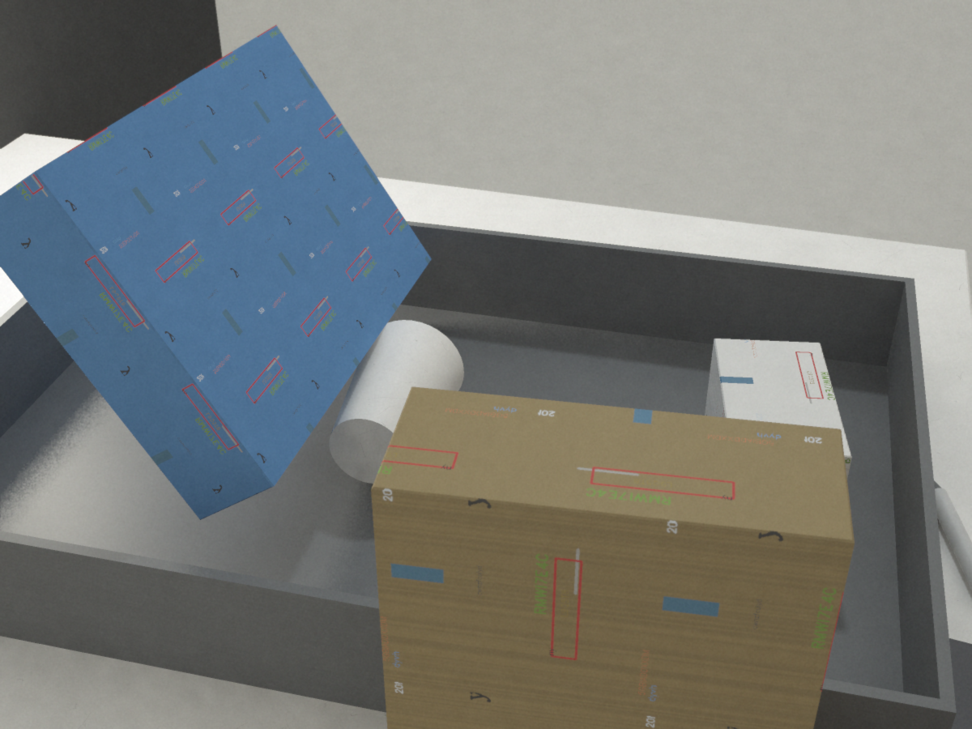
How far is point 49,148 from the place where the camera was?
1235 millimetres

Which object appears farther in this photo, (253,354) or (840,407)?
(840,407)

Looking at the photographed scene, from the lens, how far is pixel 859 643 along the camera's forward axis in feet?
2.19

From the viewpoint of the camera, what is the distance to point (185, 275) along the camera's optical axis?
2.155ft

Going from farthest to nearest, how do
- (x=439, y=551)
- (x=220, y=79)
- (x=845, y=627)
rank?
(x=220, y=79) → (x=845, y=627) → (x=439, y=551)

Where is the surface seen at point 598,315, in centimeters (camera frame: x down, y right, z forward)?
(-3.8, 8.7, 93.2)

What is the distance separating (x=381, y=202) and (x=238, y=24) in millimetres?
3654

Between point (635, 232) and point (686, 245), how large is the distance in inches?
1.92

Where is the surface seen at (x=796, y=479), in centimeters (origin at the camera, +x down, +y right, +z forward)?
(4.1, 11.0, 43.0)

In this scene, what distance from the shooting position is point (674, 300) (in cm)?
90.9

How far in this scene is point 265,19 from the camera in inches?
170.49

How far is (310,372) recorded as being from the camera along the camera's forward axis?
720mm

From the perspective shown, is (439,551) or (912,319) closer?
(439,551)

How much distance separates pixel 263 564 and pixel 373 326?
0.17 m

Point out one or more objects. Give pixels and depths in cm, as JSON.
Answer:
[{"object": "box", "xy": [215, 267], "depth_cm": 68.2}]

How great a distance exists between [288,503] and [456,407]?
0.33m

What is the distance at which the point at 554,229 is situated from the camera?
1086 millimetres

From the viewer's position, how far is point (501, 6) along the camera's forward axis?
4454 mm
